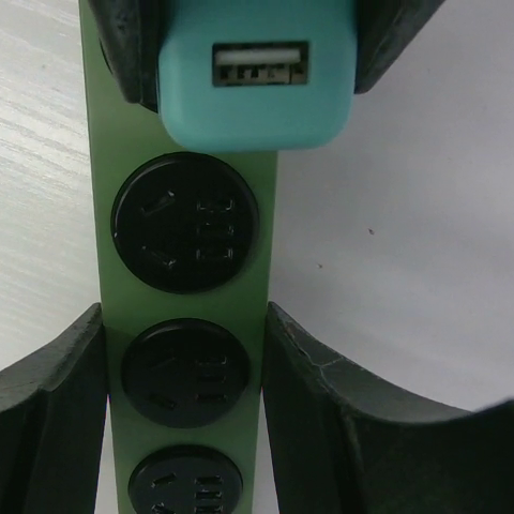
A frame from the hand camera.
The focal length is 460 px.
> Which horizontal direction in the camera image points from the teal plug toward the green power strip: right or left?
left
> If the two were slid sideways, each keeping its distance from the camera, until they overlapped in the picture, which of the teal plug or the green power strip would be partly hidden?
the green power strip
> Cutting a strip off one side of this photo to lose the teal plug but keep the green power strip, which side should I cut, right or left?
right
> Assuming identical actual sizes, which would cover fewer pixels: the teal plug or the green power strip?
the green power strip
